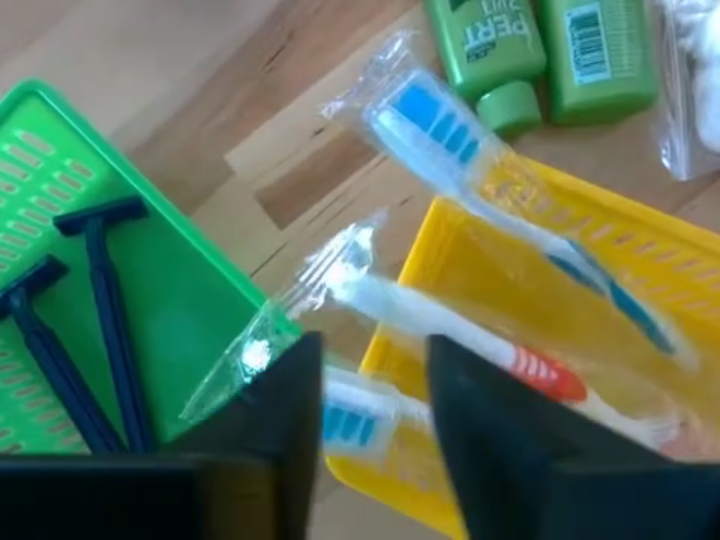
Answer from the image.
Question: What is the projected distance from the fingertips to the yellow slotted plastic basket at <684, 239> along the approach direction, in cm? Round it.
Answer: 5

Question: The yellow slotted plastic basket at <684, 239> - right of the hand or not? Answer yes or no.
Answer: Yes

